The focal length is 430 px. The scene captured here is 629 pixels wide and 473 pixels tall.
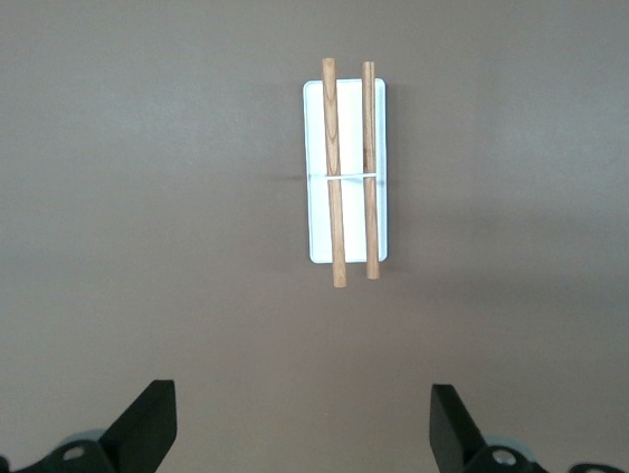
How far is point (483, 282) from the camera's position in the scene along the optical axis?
0.596m

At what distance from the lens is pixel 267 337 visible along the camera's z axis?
62.5 cm

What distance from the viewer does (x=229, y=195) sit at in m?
0.596

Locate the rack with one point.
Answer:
[345, 173]

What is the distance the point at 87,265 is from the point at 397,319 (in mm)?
446

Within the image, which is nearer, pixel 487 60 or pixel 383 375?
pixel 487 60

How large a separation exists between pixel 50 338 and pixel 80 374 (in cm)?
6.8

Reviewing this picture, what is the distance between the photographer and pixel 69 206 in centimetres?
60.9

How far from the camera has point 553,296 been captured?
1.947ft

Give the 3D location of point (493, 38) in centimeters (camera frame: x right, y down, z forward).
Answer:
(22.9, -25.2, 54.6)

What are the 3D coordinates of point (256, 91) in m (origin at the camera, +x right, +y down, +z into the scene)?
(-0.075, -0.190, 0.572)

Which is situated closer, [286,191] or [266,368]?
[286,191]

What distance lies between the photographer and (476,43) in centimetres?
54.8

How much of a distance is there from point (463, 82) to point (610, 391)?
49.5cm

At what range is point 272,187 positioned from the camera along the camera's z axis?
591 mm

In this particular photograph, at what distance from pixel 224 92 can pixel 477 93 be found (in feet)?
1.086

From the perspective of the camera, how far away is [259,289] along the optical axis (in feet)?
2.017

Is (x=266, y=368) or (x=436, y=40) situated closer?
(x=436, y=40)
